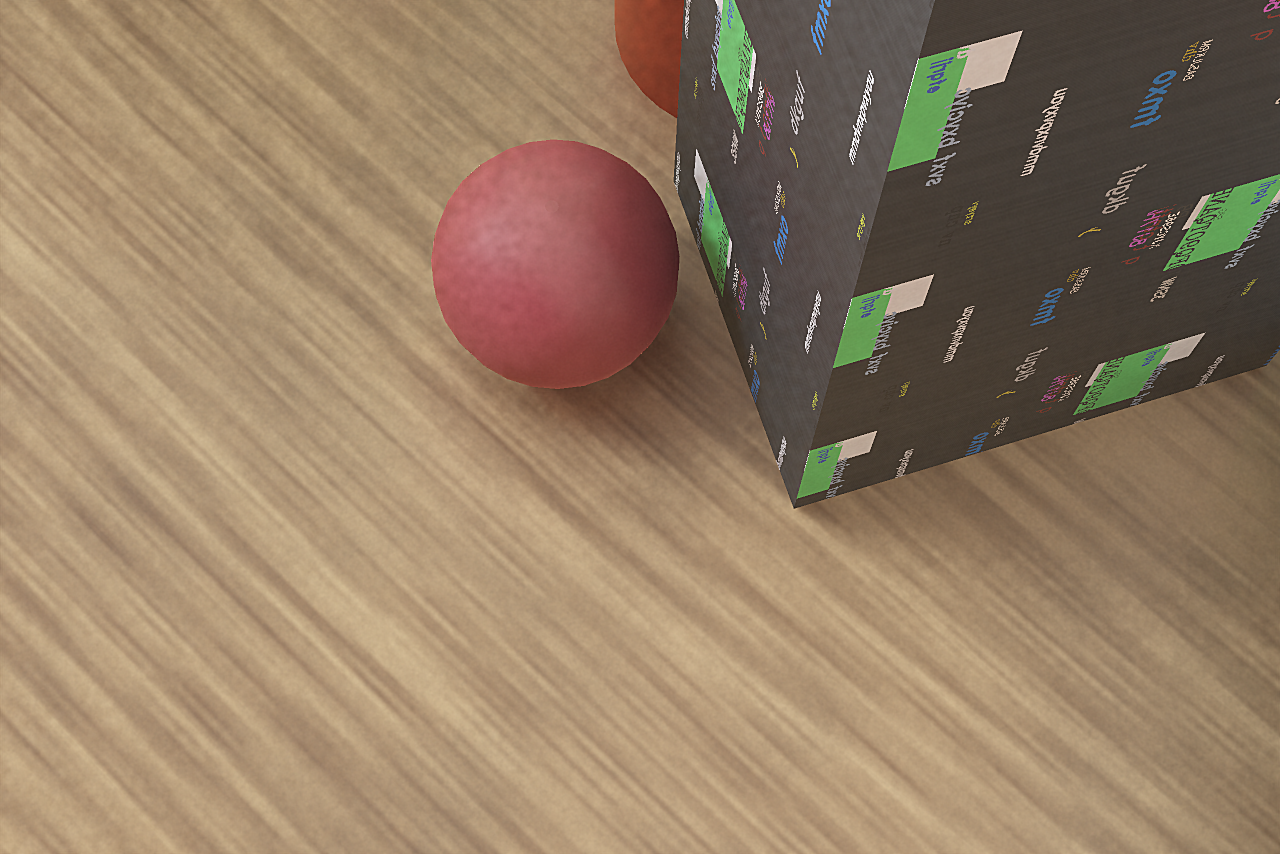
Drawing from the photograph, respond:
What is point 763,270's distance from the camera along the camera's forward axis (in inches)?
10.86

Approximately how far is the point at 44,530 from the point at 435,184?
3.49 inches

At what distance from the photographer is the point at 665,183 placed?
0.328m

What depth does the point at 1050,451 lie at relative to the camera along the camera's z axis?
311 millimetres

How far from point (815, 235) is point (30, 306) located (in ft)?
0.490

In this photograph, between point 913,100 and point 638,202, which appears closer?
point 913,100

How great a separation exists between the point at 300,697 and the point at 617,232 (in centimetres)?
8.9

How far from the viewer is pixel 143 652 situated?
0.974 ft

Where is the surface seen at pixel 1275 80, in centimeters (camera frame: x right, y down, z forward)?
(7.2, -3.9, 21.0)

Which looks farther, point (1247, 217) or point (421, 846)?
point (421, 846)

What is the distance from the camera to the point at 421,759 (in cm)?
29.1

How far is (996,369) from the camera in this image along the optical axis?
27.3cm

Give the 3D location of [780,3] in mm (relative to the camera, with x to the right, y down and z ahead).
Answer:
(17, -51, 223)

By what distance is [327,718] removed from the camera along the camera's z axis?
0.963 ft

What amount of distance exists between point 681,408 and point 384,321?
0.174ft

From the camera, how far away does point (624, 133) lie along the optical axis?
33.2 centimetres

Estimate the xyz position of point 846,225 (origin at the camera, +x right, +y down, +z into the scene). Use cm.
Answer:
(2.5, -2.4, 22.3)

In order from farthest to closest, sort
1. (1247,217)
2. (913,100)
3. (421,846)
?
(421,846), (1247,217), (913,100)

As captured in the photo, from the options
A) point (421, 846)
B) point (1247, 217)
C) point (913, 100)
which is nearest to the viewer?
point (913, 100)

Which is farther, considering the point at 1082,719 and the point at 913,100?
the point at 1082,719

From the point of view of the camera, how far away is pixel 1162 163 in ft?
0.727

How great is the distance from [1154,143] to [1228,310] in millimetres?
74

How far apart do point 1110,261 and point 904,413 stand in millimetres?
44
